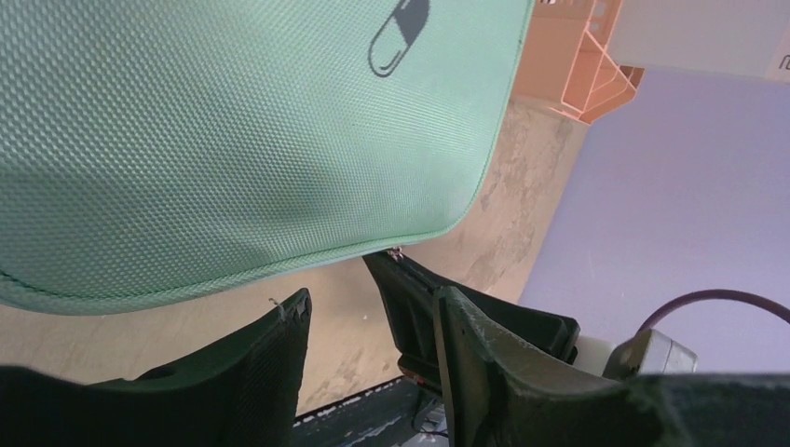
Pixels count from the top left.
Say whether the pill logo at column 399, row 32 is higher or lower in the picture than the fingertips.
higher

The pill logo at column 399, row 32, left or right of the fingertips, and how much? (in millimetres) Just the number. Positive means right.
7

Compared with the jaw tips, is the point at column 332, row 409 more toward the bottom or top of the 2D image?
bottom

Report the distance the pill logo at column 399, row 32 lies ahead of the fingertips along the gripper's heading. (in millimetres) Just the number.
91

